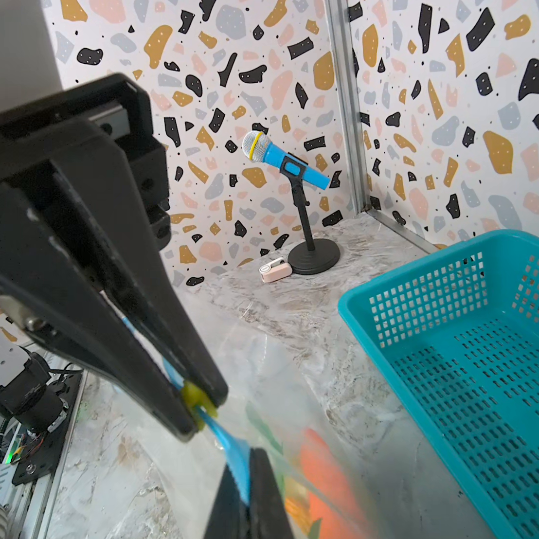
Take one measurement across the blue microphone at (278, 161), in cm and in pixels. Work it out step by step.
Real size ≈ 15.7 cm
Endpoints: (244, 137), (314, 186)
Apparent size = √((314 - 244)² + (186 - 137)²) = 85 px
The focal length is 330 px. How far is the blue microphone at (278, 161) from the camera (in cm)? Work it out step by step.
Depth = focal length × real size / apparent size = 330 × 15.7 / 85 = 61.0 cm
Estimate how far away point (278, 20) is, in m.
0.660
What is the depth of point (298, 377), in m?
0.488
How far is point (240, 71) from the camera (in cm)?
68.8
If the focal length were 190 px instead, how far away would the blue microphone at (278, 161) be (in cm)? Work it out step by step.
Depth = focal length × real size / apparent size = 190 × 15.7 / 85 = 35.1 cm
